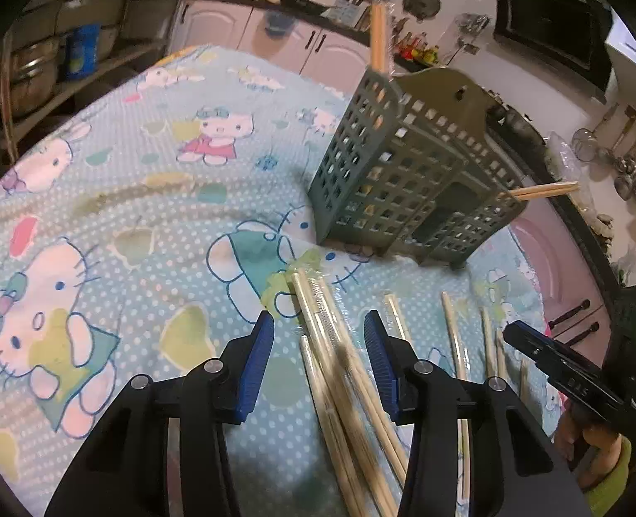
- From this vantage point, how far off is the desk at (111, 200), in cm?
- 13 centimeters
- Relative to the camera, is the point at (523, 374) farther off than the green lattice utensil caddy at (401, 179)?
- yes
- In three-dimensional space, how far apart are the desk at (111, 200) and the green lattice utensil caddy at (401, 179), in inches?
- 8 inches
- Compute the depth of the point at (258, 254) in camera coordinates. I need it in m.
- 0.16 meters
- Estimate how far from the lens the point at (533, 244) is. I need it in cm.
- 47 centimeters
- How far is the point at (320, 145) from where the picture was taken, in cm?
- 28 centimeters
